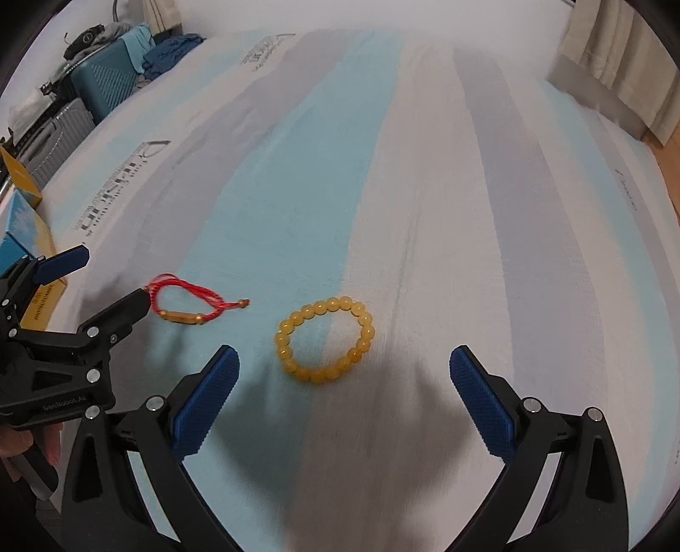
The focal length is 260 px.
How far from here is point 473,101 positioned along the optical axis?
1.287 ft

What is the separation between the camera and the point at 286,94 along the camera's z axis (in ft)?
1.217

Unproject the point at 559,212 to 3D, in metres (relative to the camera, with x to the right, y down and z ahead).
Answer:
(0.292, -0.089, 0.264)

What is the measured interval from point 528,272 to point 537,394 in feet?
0.390

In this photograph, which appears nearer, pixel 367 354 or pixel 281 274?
pixel 367 354

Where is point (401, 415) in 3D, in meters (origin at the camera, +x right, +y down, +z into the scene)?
(0.036, 0.092, 0.154)

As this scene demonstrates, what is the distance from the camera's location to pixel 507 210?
25.6cm

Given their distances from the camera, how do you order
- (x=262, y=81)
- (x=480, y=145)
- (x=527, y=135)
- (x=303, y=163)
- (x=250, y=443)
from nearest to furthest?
(x=250, y=443), (x=303, y=163), (x=480, y=145), (x=527, y=135), (x=262, y=81)

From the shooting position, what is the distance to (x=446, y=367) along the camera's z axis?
0.171 metres

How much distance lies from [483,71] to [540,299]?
66.5 centimetres

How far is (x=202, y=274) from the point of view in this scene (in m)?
0.200

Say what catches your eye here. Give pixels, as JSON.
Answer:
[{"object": "yellow bracelet", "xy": [326, 339]}, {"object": "red bracelet", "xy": [189, 303]}]

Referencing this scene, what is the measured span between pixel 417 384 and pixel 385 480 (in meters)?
0.072

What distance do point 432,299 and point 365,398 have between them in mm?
92

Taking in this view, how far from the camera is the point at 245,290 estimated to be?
7.67 inches

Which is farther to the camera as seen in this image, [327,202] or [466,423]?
[327,202]

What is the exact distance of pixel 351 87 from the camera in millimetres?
385

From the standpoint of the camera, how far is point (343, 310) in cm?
19.0
